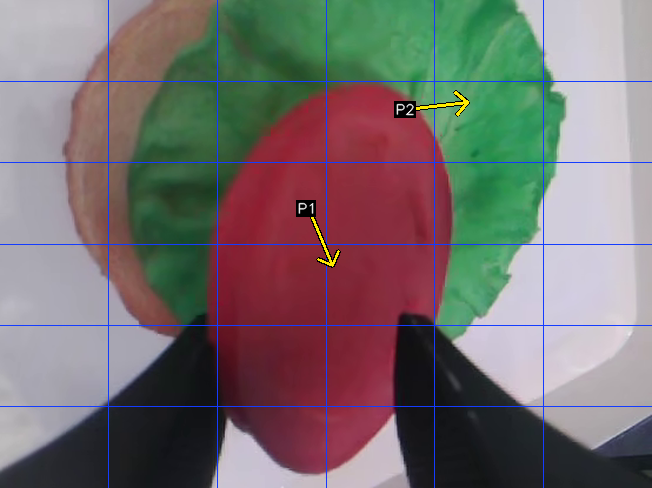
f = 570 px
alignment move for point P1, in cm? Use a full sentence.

For the TCP to aim directly at point P1, the required in-plane correction is 0.3 cm to the right and 1.8 cm up.

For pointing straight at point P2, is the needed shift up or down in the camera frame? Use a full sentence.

As shown by the wrist cam, the gripper reaches point P2 in aim by moving up.

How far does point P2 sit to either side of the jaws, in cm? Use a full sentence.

In the left-right direction, point P2 is displaced from the claw by 3.8 cm to the right.

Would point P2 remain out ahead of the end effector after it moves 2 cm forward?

Yep.

